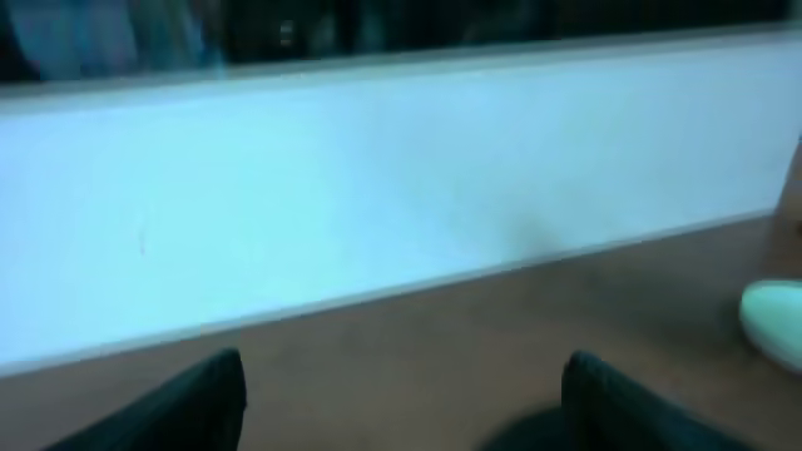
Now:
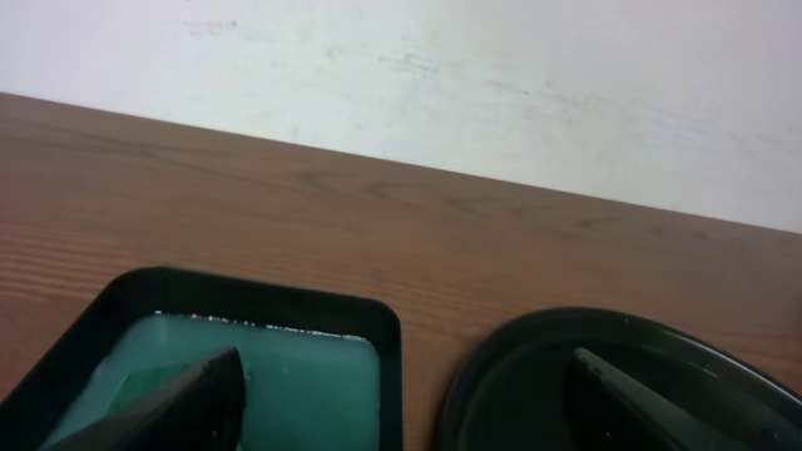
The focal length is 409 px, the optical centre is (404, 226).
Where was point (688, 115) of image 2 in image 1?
[583, 169]
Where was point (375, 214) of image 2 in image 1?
[352, 359]
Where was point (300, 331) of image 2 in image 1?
out of view
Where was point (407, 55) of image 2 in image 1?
[337, 208]
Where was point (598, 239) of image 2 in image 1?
[543, 305]
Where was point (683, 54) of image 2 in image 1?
[558, 129]
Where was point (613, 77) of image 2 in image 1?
[510, 164]
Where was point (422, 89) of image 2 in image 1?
[359, 228]
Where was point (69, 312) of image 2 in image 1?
out of view
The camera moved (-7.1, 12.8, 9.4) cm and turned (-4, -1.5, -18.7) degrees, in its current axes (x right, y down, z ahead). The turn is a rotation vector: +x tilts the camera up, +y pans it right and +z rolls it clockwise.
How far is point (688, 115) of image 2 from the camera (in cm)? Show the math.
In image 1: (583, 169)
Lens distortion: small
Without the rotation = (583, 169) rotated by (4, 1.5, 18.7) degrees = (611, 203)
Shift in y = 203 - 115 = 88 px
Pixels from centre = 203 - 226 = -23 px
Depth = (focal length · move down - pixels from centre · move ahead) / shift = (409 · 12.8 - (-23) · 9.4) / 88 = (5235.2 - (-216.2)) / 88 = 5451.4 / 88 = 61.9 cm
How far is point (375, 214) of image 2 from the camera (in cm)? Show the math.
In image 1: (352, 359)
Lens distortion: small
Without the rotation = (352, 359) rotated by (4, 1.5, 18.7) degrees = (329, 307)
Shift in y = 307 - 214 = 93 px
Pixels from centre = 307 - 226 = 81 px
Depth = (focal length · move down - pixels from centre · move ahead) / shift = (409 · 12.8 - 81 · 9.4) / 93 = (5235.2 - 761.4) / 93 = 4473.8 / 93 = 48.1 cm
